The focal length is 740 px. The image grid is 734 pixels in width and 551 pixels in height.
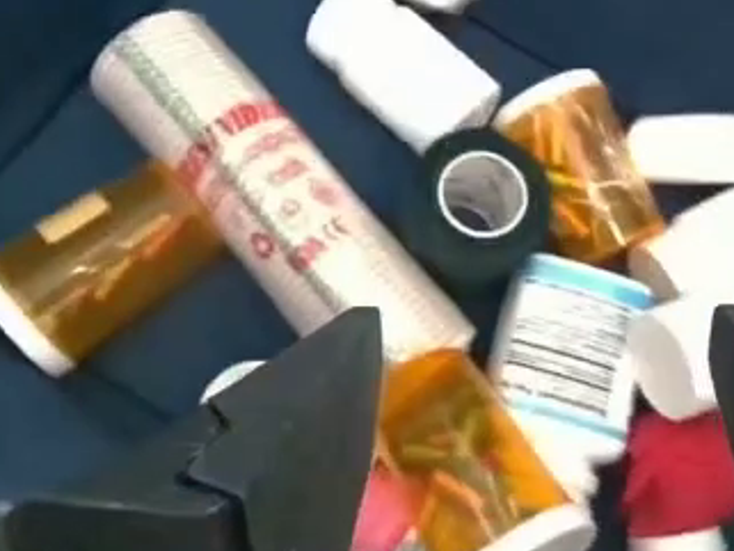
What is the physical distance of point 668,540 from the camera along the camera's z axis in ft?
0.761

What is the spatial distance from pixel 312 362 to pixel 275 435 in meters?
0.017

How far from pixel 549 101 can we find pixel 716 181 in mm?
76

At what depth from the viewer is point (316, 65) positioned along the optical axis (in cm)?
30.8

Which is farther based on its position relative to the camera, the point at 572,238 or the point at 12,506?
the point at 572,238

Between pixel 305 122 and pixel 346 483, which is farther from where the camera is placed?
pixel 305 122

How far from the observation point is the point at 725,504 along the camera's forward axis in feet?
0.743

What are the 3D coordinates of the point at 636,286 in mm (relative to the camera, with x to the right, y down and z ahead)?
(89, 4, 237)

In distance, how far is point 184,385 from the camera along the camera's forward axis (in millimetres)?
283

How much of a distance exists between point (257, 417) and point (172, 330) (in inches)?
8.72

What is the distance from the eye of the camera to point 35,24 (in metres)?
0.278

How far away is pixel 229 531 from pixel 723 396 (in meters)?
0.069

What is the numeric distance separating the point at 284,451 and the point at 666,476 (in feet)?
0.634

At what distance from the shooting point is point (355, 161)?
0.298 meters

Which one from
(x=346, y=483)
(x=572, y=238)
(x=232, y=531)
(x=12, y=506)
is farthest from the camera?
(x=572, y=238)

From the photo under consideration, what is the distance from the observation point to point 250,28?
1.026 feet

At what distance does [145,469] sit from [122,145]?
25.6cm

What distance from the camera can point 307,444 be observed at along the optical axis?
0.076m

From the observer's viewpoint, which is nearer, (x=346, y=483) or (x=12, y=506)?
(x=12, y=506)

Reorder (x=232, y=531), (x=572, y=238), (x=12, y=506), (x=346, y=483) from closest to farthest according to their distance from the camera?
(x=12, y=506) < (x=232, y=531) < (x=346, y=483) < (x=572, y=238)

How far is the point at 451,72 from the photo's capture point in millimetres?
270

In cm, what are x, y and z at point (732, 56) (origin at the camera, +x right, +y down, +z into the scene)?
(13.7, -8.3, 25.7)

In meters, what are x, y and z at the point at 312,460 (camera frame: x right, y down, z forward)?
(-0.005, 0.018, 0.078)
